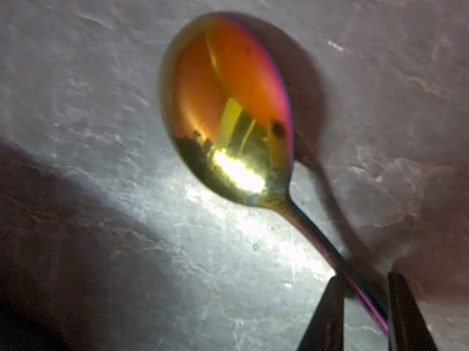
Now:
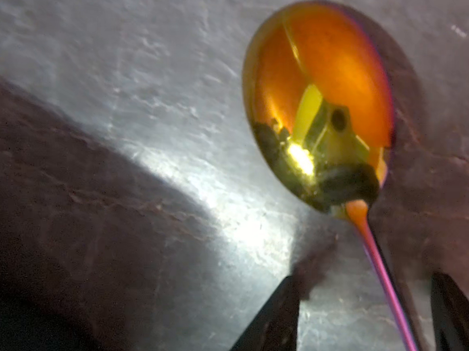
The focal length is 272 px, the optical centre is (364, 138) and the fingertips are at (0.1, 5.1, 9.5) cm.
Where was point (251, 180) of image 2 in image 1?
[173, 198]
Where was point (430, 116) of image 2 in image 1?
[322, 129]
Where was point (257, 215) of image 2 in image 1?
[182, 229]
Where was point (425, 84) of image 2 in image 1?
[312, 99]
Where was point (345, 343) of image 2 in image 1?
[279, 350]
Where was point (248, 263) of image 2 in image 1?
[182, 274]
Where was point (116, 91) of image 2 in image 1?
[56, 125]
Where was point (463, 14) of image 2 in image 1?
[336, 29]
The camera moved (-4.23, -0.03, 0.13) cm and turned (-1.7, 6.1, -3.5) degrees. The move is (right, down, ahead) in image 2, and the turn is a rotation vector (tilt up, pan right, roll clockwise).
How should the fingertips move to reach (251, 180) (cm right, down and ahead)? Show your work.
Same point in image 1: (173, 198)
Lens distortion: small
Corrected for the turn = (173, 198) rotated by (1.7, -6.1, 3.5) degrees = (124, 181)
Shift in x = 124 − 251 = -127 px
Pixels from centre = 124 − 364 = -240 px
Depth = (focal length × move right − pixels from centre × move ahead) / shift = (272 × (-4.23) − (-240) × 0.13) / (-127) = (-1150.56 − (-31.2)) / (-127) = -1119.36 / (-127) = 8.8 cm
Right of the camera = (x − centre x) × depth / focal length = (251 − 364) × 8.8 / 272 = -3.7 cm
Down from the camera = (y − centre y) × depth / focal length = (180 − 138) × 8.8 / 272 = 1.4 cm
Offset = (right, down, depth) − fingertips = (-3.7, 1.4, 8.8) − (0.1, 5.1, 9.5) = (-3.8, -3.7, -0.7) cm
Between the fingers? no
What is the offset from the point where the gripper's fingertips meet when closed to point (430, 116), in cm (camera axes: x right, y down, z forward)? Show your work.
Same point in image 1: (322, 129)
Lens distortion: small
Corrected for the turn = (322, 129) rotated by (1.7, -6.1, 3.5) degrees = (293, 117)
Shift in x = 293 − 430 = -137 px
Pixels from centre = 293 − 364 = -71 px
Depth = (focal length × move right − pixels from centre × move ahead) / shift = (272 × (-4.23) − (-71) × 0.13) / (-137) = (-1150.56 − (-9.23)) / (-137) = -1141.33 / (-137) = 8.3 cm
Right of the camera = (x − centre x) × depth / focal length = (430 − 364) × 8.3 / 272 = 2.0 cm
Down from the camera = (y − centre y) × depth / focal length = (116 − 138) × 8.3 / 272 = -0.7 cm
Offset = (right, down, depth) − fingertips = (2.0, -0.7, 8.3) − (0.1, 5.1, 9.5) = (1.9, -5.8, -1.2) cm
Between the fingers? no
